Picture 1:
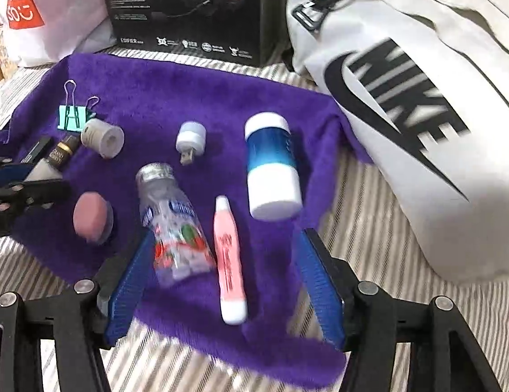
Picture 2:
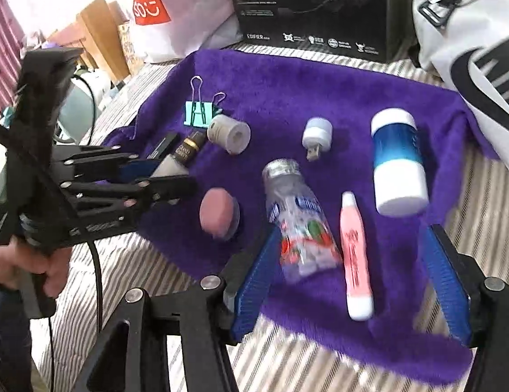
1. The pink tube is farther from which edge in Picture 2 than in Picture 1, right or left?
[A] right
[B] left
B
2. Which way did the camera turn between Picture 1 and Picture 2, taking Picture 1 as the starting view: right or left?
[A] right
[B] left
B
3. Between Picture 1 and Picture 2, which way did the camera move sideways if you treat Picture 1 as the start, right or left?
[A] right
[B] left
B
